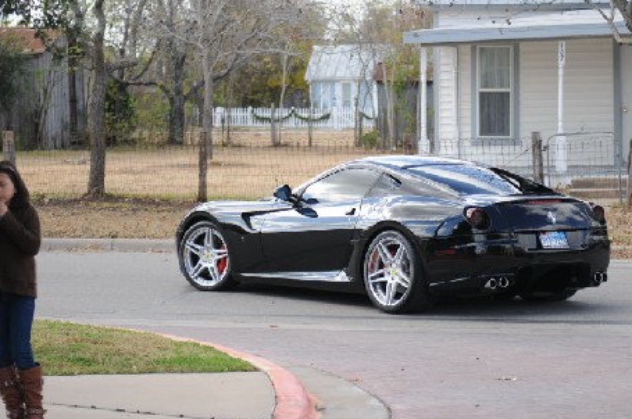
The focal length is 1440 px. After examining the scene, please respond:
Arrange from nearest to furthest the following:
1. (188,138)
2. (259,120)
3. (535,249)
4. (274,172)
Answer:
(535,249)
(274,172)
(188,138)
(259,120)

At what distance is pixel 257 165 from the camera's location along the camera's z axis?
37.4 meters

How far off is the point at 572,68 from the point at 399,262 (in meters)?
16.7

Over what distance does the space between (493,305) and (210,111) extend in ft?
103

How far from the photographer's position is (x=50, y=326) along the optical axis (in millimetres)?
11490

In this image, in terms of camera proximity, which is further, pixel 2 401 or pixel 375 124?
pixel 375 124

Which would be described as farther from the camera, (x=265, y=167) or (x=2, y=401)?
(x=265, y=167)

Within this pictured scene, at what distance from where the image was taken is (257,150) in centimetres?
4358

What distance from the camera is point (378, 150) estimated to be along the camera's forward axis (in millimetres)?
48277

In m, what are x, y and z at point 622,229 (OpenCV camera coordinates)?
(4.27, 0.28, 20.01)

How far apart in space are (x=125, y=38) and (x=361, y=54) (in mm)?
36554

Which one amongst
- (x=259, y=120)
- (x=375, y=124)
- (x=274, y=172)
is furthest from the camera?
(x=259, y=120)

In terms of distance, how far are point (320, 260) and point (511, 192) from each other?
1962 mm

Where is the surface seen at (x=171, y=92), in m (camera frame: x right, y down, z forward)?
(-4.94, -4.02, 49.39)

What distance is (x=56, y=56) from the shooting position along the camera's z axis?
60.0 feet

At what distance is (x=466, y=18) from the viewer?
29951mm

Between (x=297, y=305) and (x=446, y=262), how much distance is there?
192cm

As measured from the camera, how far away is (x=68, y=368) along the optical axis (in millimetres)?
9781

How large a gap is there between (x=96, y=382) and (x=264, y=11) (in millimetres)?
33172

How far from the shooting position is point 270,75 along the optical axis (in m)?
78.4

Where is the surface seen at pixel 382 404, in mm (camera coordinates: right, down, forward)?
(415, 1214, 8979)

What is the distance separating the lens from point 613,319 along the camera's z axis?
1272 cm
